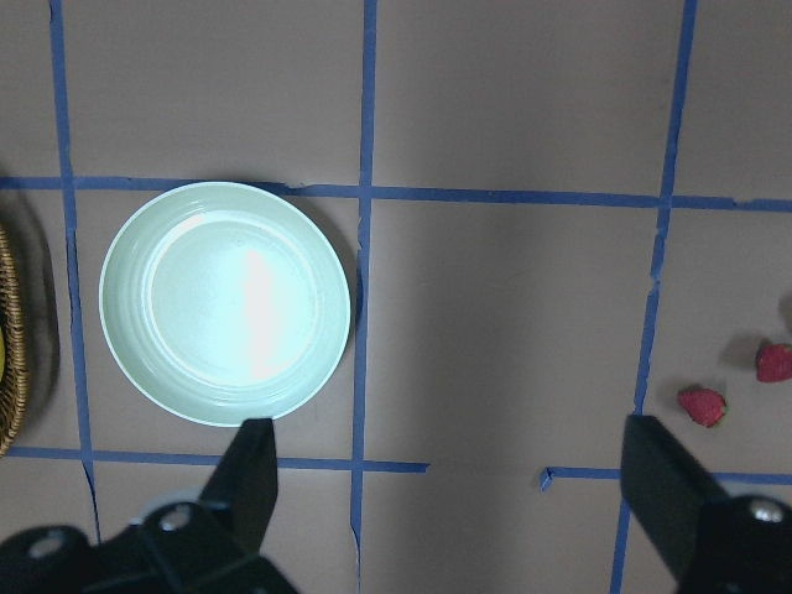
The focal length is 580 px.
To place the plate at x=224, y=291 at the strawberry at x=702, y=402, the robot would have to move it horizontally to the right in the image.
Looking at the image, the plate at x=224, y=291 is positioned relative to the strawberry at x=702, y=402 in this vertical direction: up.
